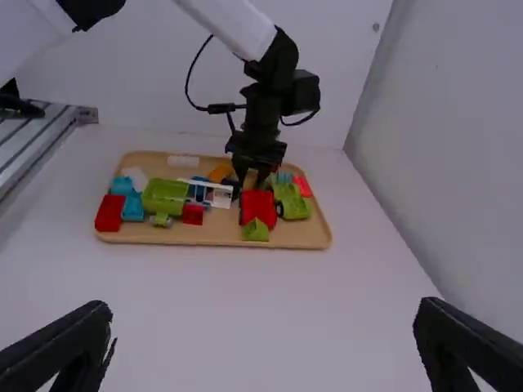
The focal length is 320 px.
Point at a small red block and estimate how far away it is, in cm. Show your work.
Pixel: (108, 222)
Opposite edges: (98, 211), (121, 215)
Size in the image = √((121 − 98)² + (215 − 211)²) = 23 px
Physical size ≈ 3.3 cm
Depth = focal length × physical size / size in the image = 320 × 3.3 / 23 = 45.9 cm
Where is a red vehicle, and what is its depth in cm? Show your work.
Pixel: (257, 203)
Opposite edges: (240, 210), (275, 210)
Size in the image = 275 − 240 = 35 px
Physical size ≈ 6.0 cm
Depth = focal length × physical size / size in the image = 320 × 6.0 / 35 = 54.9 cm
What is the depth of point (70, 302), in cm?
37.7
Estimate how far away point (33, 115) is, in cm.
64.8
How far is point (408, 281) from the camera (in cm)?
51.0
